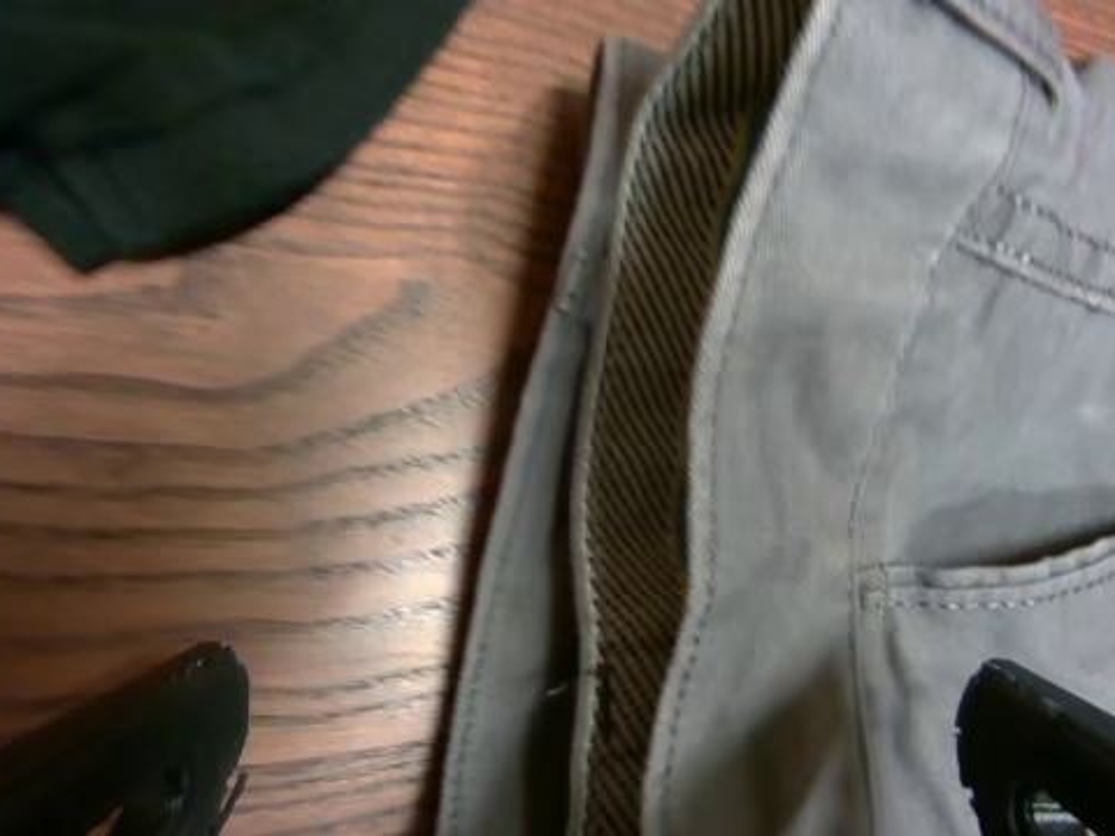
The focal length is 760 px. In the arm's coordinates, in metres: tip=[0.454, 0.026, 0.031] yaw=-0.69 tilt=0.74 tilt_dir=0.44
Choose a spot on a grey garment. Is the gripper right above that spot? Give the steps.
Grey garment: at (505, 797)
Where the gripper would land: (525, 656)
Offset right in the image ≈ -0.002 m
Offset up in the image ≈ -0.023 m
Image right, in the arm's axes = (cos(yaw), sin(yaw)) = (cos(-0.69), sin(-0.69)) = (0.771, -0.637)
Image up, in the arm's axes = (-sin(yaw), cos(yaw)) = (0.637, 0.771)
Move = offset right * image right + offset up * image up = -0.002 * (0.771, -0.637) + (-0.023) * (0.637, 0.771) = (-0.016, -0.016) m
New position = tip + move = (0.454, 0.026) + (-0.016, -0.016) = (0.438, 0.010) m
Distance to move = sqrt((-0.016)^2 + (-0.016)^2) = 0.023 m
Lined up (within 0.02 m)? 0.023 >= 0.02, so no
